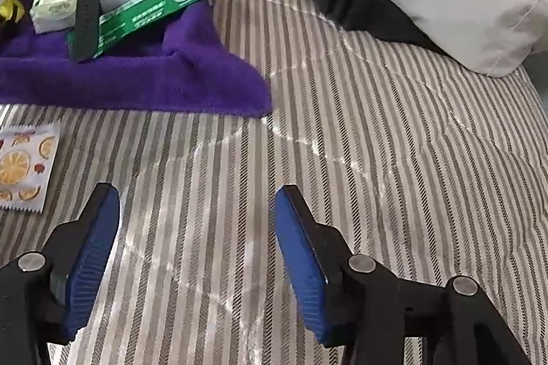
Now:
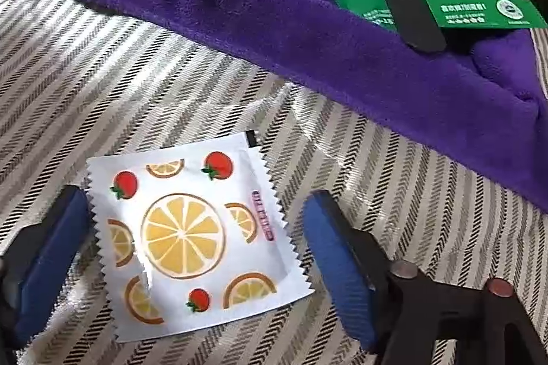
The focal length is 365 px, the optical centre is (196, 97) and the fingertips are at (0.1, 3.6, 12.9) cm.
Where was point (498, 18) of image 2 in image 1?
[172, 6]
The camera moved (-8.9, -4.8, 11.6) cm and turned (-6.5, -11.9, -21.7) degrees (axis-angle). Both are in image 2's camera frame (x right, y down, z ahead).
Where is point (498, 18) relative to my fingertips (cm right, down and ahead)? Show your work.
Match in image 1: (172, 6)
Lens distortion: too large to triangulate
Depth by eye ~ 13.8 cm
Right of the camera ~ 15.7 cm
Down from the camera ~ -4.1 cm
From the fingertips = (right, down, depth) - fingertips = (15.7, -4.1, 13.8) - (0.1, 3.6, 12.9) = (15.6, -7.7, 0.9) cm
Between the fingers? no
